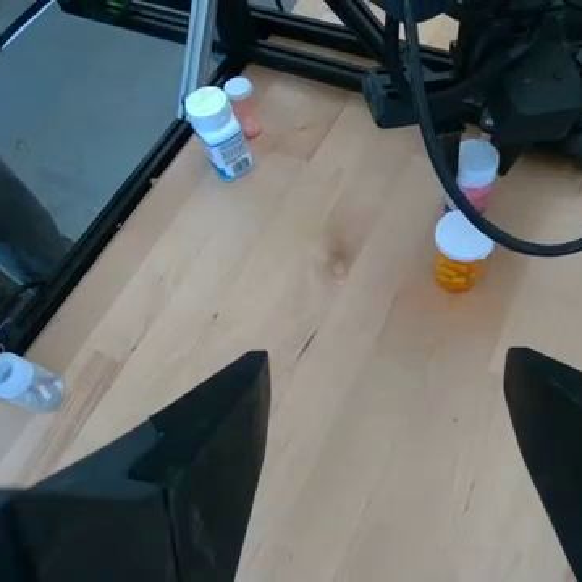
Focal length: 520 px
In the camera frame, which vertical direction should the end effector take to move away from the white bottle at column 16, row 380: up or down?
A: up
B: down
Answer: A: up
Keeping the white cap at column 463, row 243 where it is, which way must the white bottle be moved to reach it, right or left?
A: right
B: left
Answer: A: right
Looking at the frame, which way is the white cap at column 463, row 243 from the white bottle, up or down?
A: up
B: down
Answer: A: up
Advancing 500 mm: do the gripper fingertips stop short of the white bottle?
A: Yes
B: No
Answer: B: No
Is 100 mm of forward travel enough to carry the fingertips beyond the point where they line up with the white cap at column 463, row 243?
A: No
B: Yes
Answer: A: No
